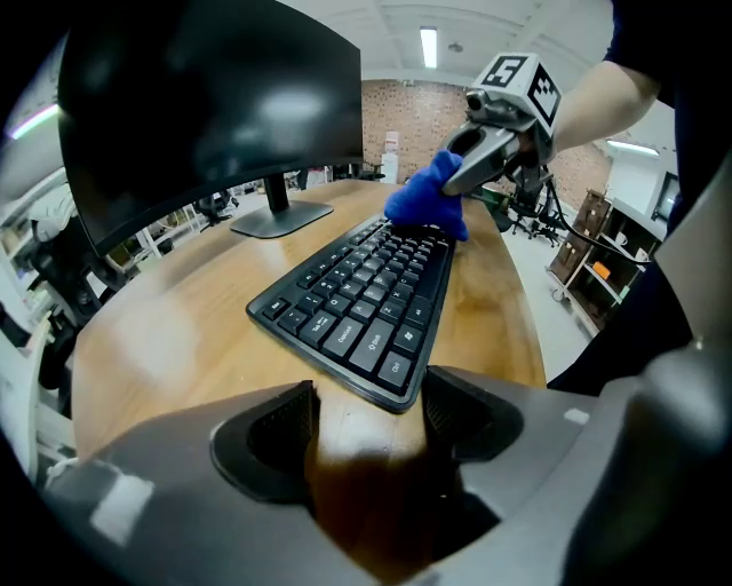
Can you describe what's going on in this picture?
A hand-held gripper with black-and-white markers is holding a blue cloth against the far end of a black keyboard on a wooden desk. A large dark monitor stands beside it, and a person in dark clothing is at the right. Behind them is a bright room with a brick wall, shelves and chairs.

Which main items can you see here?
Monitor, keyboard, blue cloth, desk, grippers, shelves

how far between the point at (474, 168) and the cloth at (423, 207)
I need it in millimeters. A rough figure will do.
69 millimeters.

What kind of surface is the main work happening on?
A light brown wooden desk

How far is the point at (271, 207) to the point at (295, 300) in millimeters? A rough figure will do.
292 millimeters.

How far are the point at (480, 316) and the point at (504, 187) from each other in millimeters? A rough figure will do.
4175 millimeters.

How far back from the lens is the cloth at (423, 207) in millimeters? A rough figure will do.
185 millimeters.

